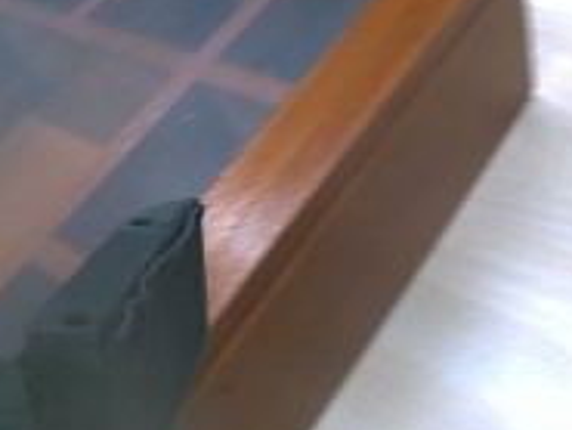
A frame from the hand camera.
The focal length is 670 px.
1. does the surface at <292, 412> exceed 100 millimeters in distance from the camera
yes
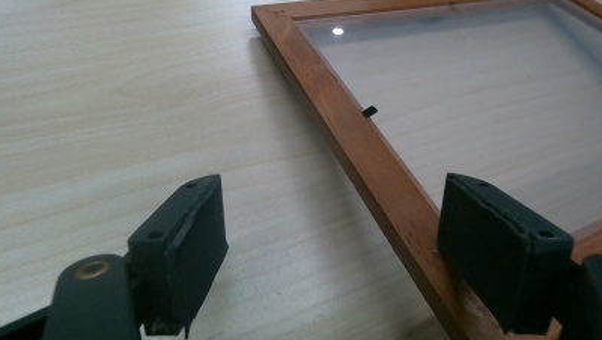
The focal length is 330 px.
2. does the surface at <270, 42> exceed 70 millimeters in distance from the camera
yes
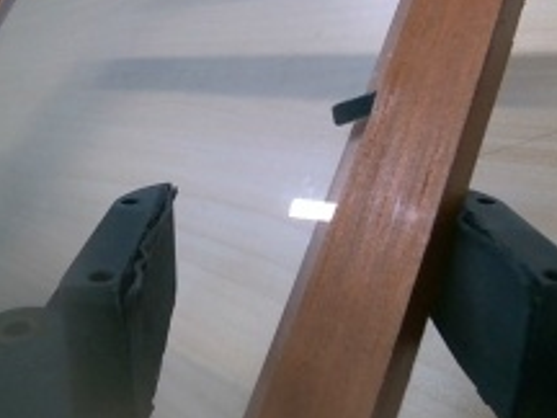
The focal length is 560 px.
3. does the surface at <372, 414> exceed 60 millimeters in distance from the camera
yes
